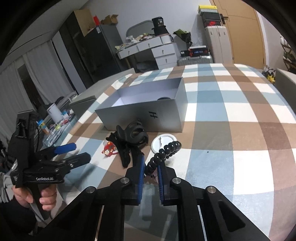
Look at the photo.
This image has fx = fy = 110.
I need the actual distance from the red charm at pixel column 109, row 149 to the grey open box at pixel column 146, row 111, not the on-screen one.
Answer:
about 9.5 cm
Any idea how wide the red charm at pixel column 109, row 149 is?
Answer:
about 2.6 cm
